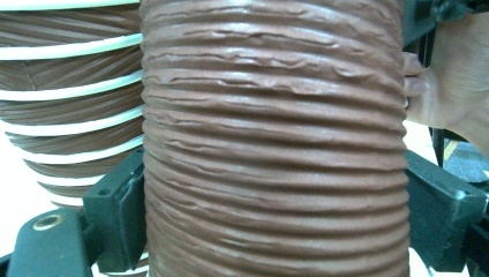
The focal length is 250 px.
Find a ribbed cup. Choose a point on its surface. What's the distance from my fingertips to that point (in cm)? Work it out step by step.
Where the fingertips would meet: at (266, 155), depth ≈ 11.4 cm
Ribbed cup: at (271, 143), depth ≈ 5.2 cm
Forward = object depth − fingertip depth = 5.2 − 11.4 = -6.2 cm
Right of the fingertips ≈ -0.4 cm
Down from the fingertips ≈ -0.6 cm
Total distance = √(forward² + right² + down²) = √((-6.2)² + (-0.4)² + (-0.6)²) = 6.2 cm
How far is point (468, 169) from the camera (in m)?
1.119
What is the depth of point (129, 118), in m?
0.112
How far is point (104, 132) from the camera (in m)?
0.110
